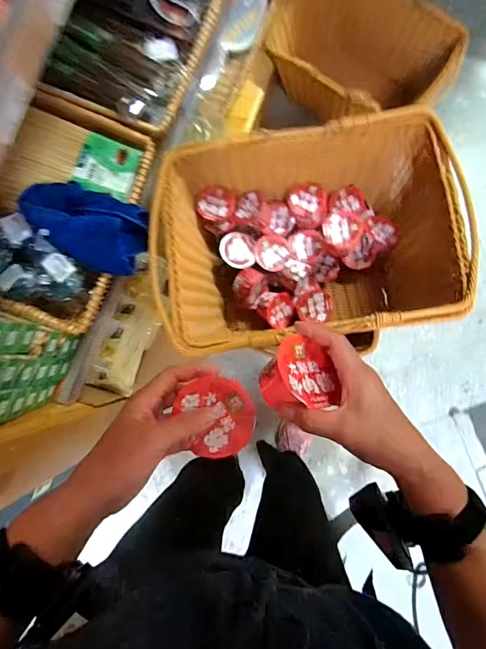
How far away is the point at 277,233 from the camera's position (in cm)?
77.2

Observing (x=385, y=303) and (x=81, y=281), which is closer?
(x=81, y=281)

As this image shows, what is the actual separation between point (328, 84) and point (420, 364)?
2.791 ft

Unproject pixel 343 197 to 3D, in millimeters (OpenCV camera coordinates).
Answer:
(196, -248, 773)

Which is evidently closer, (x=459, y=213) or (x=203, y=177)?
(x=459, y=213)

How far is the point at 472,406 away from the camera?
1236mm

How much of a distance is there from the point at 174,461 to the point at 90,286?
2.585 ft

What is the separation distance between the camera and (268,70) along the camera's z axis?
1147 millimetres

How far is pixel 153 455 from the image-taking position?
30.4cm

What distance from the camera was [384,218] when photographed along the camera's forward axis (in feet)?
2.52

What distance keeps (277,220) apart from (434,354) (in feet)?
2.47

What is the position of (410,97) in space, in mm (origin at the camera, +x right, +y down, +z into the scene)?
(517, -701, 1217)

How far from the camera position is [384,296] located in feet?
2.67

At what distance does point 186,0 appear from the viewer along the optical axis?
2.253 feet

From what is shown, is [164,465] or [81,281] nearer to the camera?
[81,281]

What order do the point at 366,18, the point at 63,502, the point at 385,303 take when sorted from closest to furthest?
the point at 63,502
the point at 385,303
the point at 366,18

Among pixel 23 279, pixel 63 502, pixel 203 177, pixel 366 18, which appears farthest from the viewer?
pixel 366 18

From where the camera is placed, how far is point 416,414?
4.056 ft

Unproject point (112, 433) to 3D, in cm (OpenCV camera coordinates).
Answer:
(-9.9, 8.3, 30.9)

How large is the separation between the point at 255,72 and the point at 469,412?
119.5cm

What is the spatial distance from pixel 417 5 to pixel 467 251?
957mm

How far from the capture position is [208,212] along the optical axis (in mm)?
736

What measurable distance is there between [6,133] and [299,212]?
494mm
